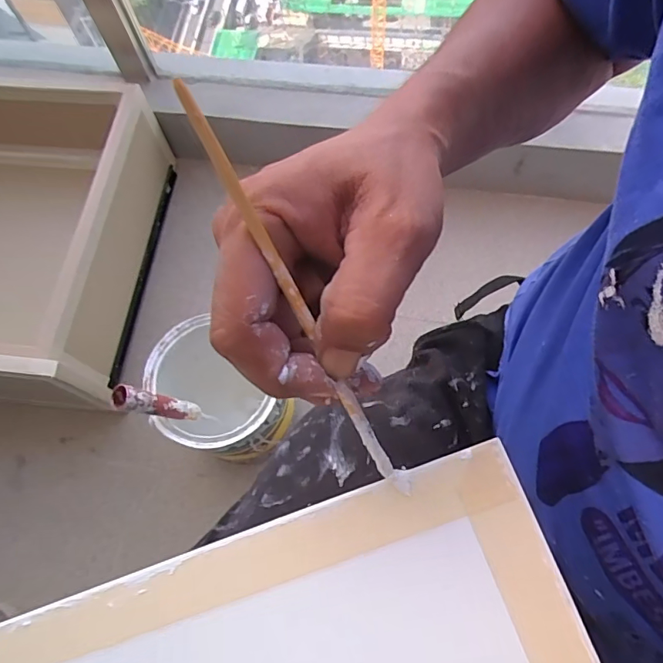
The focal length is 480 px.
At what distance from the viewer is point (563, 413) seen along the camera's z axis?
0.26 meters

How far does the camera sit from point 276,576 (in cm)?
21.1

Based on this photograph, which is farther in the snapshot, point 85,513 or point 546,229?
point 546,229

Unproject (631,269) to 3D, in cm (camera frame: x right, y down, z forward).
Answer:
(12.3, -2.5, 19.6)

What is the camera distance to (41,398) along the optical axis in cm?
78.5

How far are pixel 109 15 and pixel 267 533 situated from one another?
0.90 metres

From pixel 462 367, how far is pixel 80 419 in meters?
0.65

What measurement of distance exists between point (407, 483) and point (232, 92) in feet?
2.70

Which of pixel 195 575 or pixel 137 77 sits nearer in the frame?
pixel 195 575

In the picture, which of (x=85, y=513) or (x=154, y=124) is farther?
(x=154, y=124)

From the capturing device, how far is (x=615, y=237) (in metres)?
0.21

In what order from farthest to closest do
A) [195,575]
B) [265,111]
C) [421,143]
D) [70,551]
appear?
1. [265,111]
2. [70,551]
3. [195,575]
4. [421,143]

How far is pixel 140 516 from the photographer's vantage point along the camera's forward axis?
69.7 centimetres

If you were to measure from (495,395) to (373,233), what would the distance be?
0.737ft

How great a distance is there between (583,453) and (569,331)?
0.228 feet

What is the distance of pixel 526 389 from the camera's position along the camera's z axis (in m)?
0.29

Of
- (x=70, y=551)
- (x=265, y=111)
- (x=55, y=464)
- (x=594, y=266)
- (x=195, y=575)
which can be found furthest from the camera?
(x=265, y=111)

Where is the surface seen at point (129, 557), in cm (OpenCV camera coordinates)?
(-27.8, 31.2, 66.0)

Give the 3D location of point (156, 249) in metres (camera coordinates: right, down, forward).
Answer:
(-0.315, -0.148, 0.864)

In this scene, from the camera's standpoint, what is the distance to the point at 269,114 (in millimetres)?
815

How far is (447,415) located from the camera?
327 millimetres

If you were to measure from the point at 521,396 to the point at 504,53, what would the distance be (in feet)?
0.64

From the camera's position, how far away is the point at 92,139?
87.5 cm
